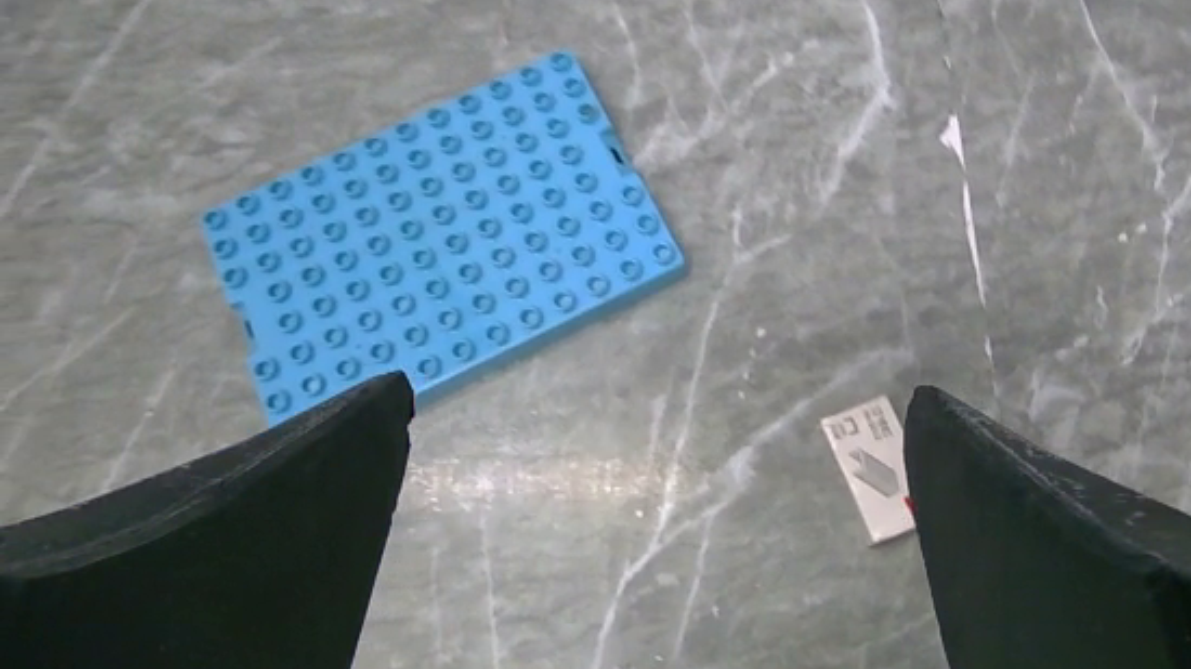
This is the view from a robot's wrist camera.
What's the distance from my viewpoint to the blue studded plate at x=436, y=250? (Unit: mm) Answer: Around 382 mm.
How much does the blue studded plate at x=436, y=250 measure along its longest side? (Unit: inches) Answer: Looks like 7.3 in.
